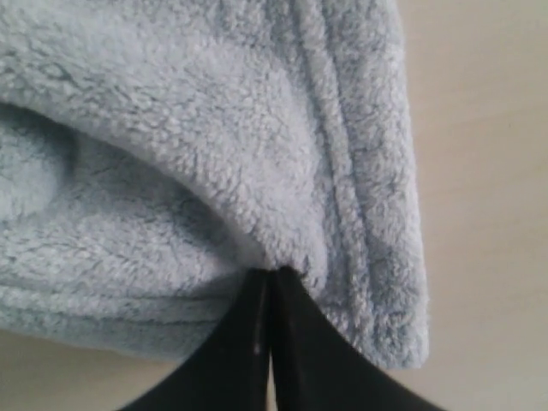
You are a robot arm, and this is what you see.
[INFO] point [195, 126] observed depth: 10 cm
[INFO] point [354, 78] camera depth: 10 cm
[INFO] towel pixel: [214, 154]
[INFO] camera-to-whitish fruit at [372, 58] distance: no whitish fruit in view
